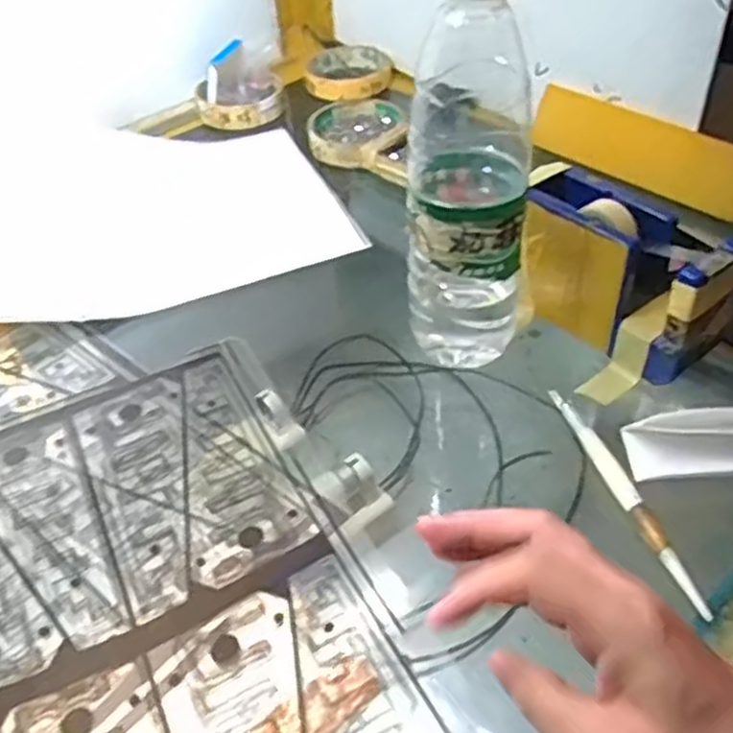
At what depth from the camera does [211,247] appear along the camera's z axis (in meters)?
0.586

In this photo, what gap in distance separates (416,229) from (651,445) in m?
0.170

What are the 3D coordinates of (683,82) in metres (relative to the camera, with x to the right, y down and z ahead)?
(0.237, -0.212, 0.573)

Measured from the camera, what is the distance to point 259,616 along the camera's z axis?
0.353 meters

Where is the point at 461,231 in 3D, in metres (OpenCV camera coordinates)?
(0.049, -0.069, 0.392)

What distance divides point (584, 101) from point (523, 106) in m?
0.069

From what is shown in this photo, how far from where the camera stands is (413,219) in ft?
1.343

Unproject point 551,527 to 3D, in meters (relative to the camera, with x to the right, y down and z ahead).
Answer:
(0.073, 0.064, 0.305)

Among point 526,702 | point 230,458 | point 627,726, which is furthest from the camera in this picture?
point 230,458

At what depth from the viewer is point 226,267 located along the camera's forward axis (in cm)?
56.7

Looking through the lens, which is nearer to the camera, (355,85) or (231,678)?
(231,678)

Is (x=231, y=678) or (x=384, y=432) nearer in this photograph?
(x=231, y=678)

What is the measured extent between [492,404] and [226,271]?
262 mm

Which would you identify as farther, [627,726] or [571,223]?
[571,223]

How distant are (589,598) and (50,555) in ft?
0.867

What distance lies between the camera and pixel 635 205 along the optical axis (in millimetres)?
442

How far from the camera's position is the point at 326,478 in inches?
21.47

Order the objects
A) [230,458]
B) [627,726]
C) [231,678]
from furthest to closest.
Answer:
[230,458]
[231,678]
[627,726]

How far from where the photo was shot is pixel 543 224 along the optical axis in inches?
17.95

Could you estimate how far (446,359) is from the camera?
1.557 ft

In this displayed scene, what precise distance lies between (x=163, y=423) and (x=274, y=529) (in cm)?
10.5

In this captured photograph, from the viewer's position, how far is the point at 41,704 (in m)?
0.332

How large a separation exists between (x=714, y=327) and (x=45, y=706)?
0.386m
